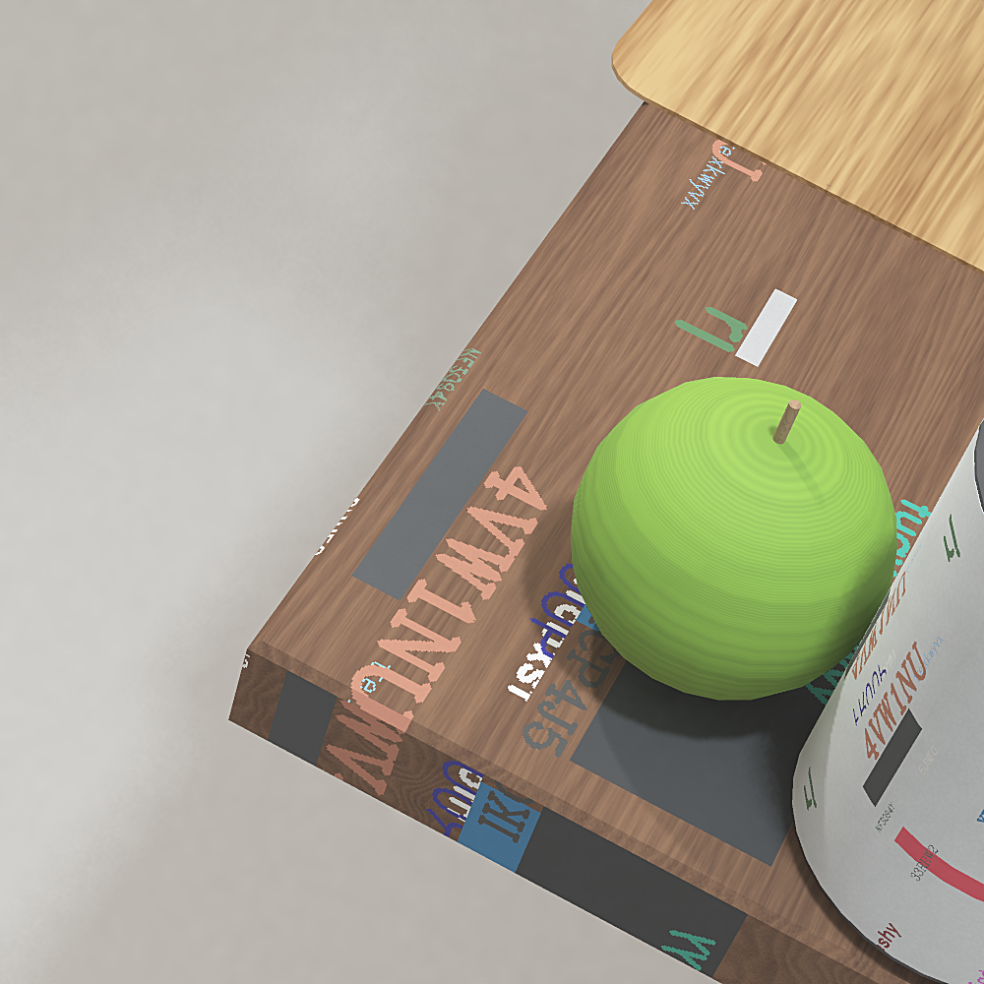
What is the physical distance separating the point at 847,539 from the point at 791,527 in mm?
13

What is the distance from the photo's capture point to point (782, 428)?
0.50 meters

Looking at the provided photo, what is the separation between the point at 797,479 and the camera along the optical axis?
0.50 metres

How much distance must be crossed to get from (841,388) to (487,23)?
122.9 centimetres

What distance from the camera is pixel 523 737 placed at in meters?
0.52

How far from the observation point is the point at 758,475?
49.5cm

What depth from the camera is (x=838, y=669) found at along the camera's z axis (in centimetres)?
54.7

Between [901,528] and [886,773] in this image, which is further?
[901,528]

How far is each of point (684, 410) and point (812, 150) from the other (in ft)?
0.56

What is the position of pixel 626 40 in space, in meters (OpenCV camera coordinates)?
(0.035, -0.117, 0.669)

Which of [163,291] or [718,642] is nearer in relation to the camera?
[718,642]

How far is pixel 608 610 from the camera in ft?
1.67

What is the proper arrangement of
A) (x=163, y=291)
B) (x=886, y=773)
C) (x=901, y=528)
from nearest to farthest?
(x=886, y=773) → (x=901, y=528) → (x=163, y=291)

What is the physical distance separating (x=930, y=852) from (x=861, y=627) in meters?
0.05

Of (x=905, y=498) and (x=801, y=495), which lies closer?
(x=801, y=495)

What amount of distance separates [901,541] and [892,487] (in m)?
0.02

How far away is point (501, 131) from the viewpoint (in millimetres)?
1721

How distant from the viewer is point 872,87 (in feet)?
2.23

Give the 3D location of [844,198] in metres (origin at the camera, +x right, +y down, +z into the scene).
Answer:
(0.088, -0.074, 0.648)

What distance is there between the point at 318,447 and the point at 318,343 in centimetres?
8.3

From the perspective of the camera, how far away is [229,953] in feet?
4.16

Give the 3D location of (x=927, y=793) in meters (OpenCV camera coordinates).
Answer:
(0.079, 0.054, 0.468)

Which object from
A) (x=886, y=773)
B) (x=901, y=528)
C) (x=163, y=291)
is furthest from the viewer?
(x=163, y=291)
